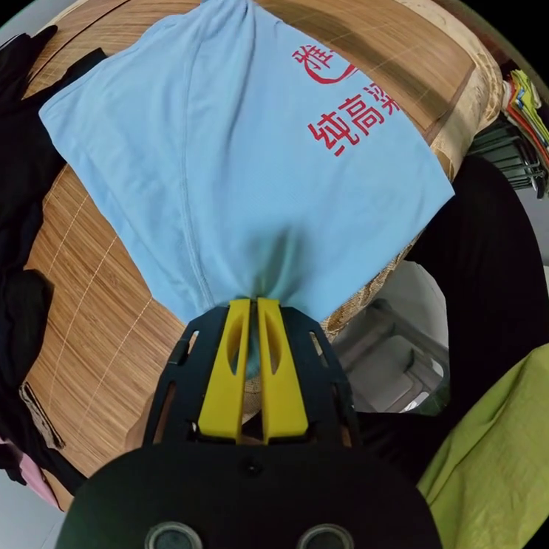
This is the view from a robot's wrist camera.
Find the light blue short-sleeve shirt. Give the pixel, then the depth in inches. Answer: (247, 144), 6 inches
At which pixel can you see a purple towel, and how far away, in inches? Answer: can't see any purple towel
